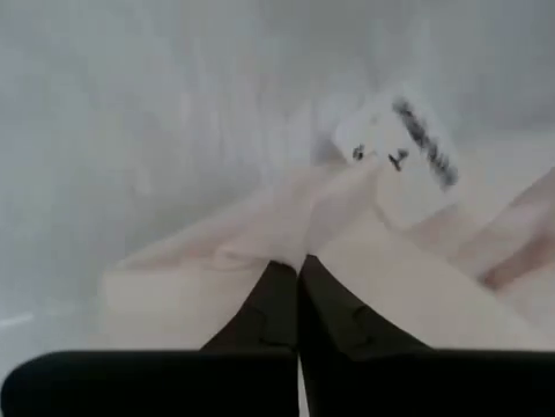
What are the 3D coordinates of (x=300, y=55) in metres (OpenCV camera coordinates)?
(0.009, -0.066, 0.162)

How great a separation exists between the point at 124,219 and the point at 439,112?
0.477ft

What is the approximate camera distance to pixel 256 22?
0.525 ft

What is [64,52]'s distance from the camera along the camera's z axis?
0.16 m

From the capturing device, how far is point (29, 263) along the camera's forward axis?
0.539ft

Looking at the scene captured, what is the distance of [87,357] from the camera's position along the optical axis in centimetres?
3.3

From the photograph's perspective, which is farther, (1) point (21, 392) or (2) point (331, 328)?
(2) point (331, 328)

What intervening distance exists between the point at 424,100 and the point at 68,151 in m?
0.16

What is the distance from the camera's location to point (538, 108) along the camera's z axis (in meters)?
0.16

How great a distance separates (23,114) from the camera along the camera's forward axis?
15.8cm

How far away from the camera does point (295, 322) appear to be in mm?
68

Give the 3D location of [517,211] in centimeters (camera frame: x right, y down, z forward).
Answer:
(9.4, 0.1, 15.2)

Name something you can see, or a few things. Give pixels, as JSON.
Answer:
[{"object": "label", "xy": [401, 146]}, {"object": "pink cloth", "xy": [439, 302]}]

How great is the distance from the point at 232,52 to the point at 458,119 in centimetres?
10.0

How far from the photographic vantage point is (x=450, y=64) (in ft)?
0.53

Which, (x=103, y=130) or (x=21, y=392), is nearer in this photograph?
(x=21, y=392)

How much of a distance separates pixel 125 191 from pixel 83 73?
5.4cm

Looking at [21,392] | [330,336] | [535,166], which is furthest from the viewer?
[535,166]
